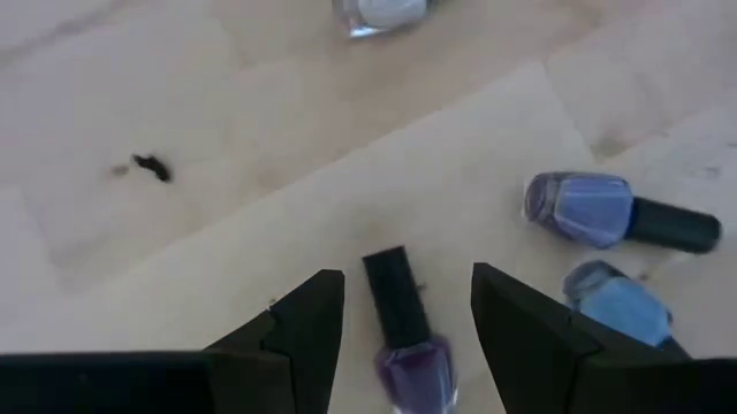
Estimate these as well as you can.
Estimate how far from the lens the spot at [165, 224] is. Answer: 13.7 cm
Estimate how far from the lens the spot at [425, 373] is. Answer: 12.6 cm
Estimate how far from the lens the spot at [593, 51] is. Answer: 15.0 cm
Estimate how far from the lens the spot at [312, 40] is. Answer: 14.5 cm
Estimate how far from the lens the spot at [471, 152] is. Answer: 14.4 cm
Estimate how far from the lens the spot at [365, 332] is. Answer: 13.8 cm
